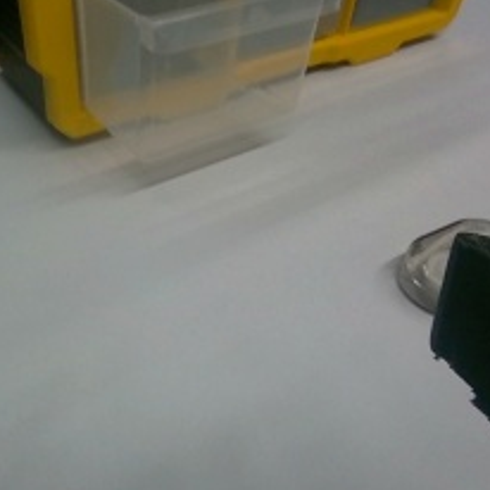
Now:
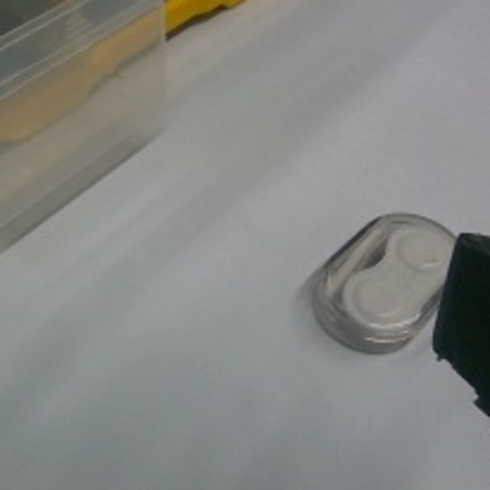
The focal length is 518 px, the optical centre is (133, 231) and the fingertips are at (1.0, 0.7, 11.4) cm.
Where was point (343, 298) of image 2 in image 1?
[424, 271]
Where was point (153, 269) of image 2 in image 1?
[262, 226]
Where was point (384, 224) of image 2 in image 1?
[467, 225]
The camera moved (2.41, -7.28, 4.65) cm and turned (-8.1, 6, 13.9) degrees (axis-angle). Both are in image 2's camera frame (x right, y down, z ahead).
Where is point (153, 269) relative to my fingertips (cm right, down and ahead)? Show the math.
Same point in image 1: (262, 226)
Lens distortion: small
Without the rotation = (262, 226) rotated by (8.1, -6, -13.9) degrees = (194, 129)
Parallax in y = 129 − 269 = -140 px
Pixels from centre = 129 − 231 = -102 px
Depth = (focal length × move down − pixels from centre × move ahead) / parallax = (518 × (-7.28) − (-102) × 4.65) / (-140) = (-3771.04 − (-474.3)) / (-140) = -3296.74 / (-140) = 23.5 cm
Right of the camera = (x − centre x) × depth / focal length = (153 − 133) × 23.5 / 518 = 0.9 cm
Down from the camera = (y − centre y) × depth / focal length = (269 − 231) × 23.5 / 518 = 1.7 cm
Offset = (right, down, depth) − fingertips = (0.9, 1.7, 23.5) − (1.0, 0.7, 11.4) = (-0.1, 1.0, 12.1) cm
Between the fingers? no
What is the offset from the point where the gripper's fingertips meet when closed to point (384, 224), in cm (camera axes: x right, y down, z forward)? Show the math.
Same point in image 1: (467, 225)
Lens distortion: small
Without the rotation = (467, 225) rotated by (8.1, -6, -13.9) degrees = (382, 83)
Parallax in y = 83 − 224 = -141 px
Pixels from centre = 83 − 231 = -148 px
Depth = (focal length × move down − pixels from centre × move ahead) / parallax = (518 × (-7.28) − (-148) × 4.65) / (-141) = (-3771.04 − (-688.2)) / (-141) = -3082.84 / (-141) = 21.9 cm
Right of the camera = (x − centre x) × depth / focal length = (384 − 133) × 21.9 / 518 = 10.6 cm
Down from the camera = (y − centre y) × depth / focal length = (224 − 231) × 21.9 / 518 = -0.3 cm
Offset = (right, down, depth) − fingertips = (10.6, -0.3, 21.9) − (1.0, 0.7, 11.4) = (9.6, -1.0, 10.5) cm
Between the fingers? no
